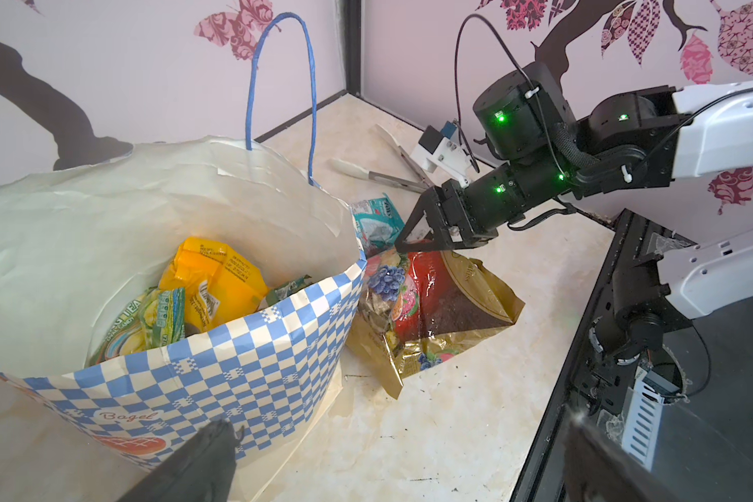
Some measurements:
Centering the tool tip on the green packet @ (147, 327) calls for a sideways translation of 28.6 centimeters left.
The blue-and-white checked paper bag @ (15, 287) lies ahead of the gripper tips, along the gripper axis, by 20.2 centimeters.
The lateral shift required before the jaws line up with the blue-and-white checked paper bag is 34.9 centimeters left.
The arm's lateral step to align the jaws with the orange-yellow packet @ (222, 282) is 20.8 centimeters left.
Along the tool axis, the green packet @ (147, 327) sits beyond the tool tip by 25.1 centimeters.
